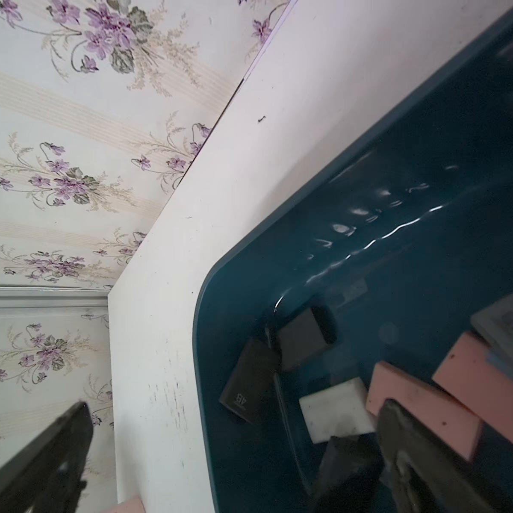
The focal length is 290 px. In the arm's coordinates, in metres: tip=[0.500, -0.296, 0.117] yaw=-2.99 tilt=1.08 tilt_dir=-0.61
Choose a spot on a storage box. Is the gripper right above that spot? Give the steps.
Storage box: at (408, 178)
Going straight down, the gripper lands at: (378, 377)
Offset right in the image ≈ 0.030 m
Offset up in the image ≈ 0.088 m
Image right, in the arm's axes = (cos(yaw), sin(yaw)) = (cos(-2.99), sin(-2.99)) = (-0.989, -0.151)
Image up, in the arm's axes = (-sin(yaw), cos(yaw)) = (0.151, -0.989)
Move = offset right × image right + offset up × image up = 0.030 × (-0.989, -0.151) + 0.088 × (0.151, -0.989) = (-0.016, -0.092) m
Target = tip + move = (0.500, -0.296) + (-0.016, -0.092) = (0.484, -0.388) m
Length of the move = √((-0.016)² + (-0.092)²) = 0.093 m
Lined up (within 0.02 m)? 0.093 ≥ 0.02, so no
